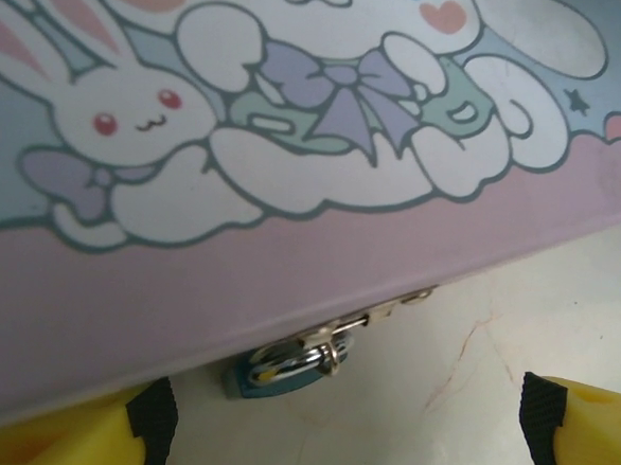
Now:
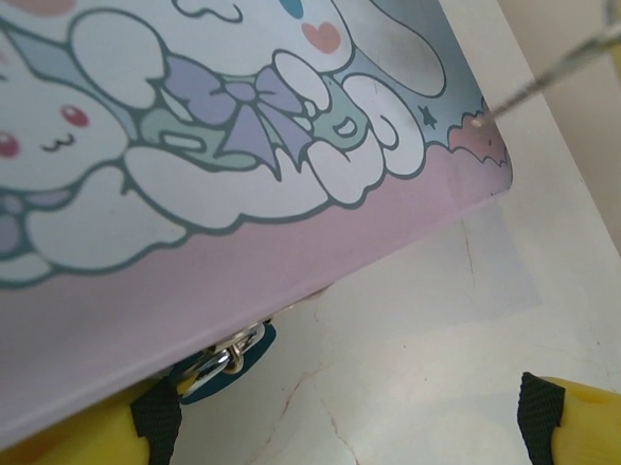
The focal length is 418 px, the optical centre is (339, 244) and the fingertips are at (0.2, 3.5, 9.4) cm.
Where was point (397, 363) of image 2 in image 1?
[570, 320]
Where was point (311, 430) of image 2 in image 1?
[487, 374]
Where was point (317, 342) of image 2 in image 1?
[486, 295]
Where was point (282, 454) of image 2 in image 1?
[462, 392]
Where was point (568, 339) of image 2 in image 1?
out of view
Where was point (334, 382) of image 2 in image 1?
[506, 333]
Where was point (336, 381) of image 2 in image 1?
[508, 332]
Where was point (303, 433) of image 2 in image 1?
[480, 376]
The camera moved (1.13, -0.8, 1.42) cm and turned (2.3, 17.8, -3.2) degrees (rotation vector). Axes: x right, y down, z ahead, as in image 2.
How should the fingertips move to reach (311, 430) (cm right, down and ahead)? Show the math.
Match in image 1: (487, 374)
Lens distortion: small
With the camera's turn undone = (487, 374) rotated by (-2.3, -17.8, 3.2) degrees = (345, 389)
Shift in y = 389 - 430 = -41 px
Pixels from centre = 389 - 244 = 145 px
Depth = (focal length * move down - pixels from centre * move ahead) / shift = (418 * (-0.8) - 145 * 1.42) / (-41) = (-334.4 - 205.9) / (-41) = -540.3 / (-41) = 13.2 cm
Right of the camera = (x - centre x) * depth / focal length = (311 - 339) * 13.2 / 418 = -0.9 cm
Down from the camera = (y - centre y) * depth / focal length = (430 - 244) * 13.2 / 418 = 5.9 cm
From the fingertips = (right, down, depth) - fingertips = (-0.9, 5.9, 13.2) - (0.2, 3.5, 9.4) = (-1.1, 2.4, 3.8) cm
Between the fingers? no
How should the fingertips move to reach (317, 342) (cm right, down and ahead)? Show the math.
Match in image 1: (486, 295)
Lens distortion: small
With the camera's turn undone = (486, 295) rotated by (-2.3, -17.8, 3.2) degrees = (348, 313)
Shift in x = 348 - 317 = 31 px
Pixels from centre = 348 - 339 = 9 px
Depth = (focal length * move right - pixels from centre * move ahead) / shift = (418 * 1.13 - 9 * 1.42) / 31 = (472.34 - 12.78) / 31 = 459.56 / 31 = 14.8 cm
Right of the camera = (x - centre x) * depth / focal length = (317 - 339) * 14.8 / 418 = -0.8 cm
Down from the camera = (y - centre y) * depth / focal length = (342 - 244) * 14.8 / 418 = 3.5 cm
From the fingertips = (right, down, depth) - fingertips = (-0.8, 3.5, 14.8) - (0.2, 3.5, 9.4) = (-1.0, 0.0, 5.4) cm
Between the fingers? no
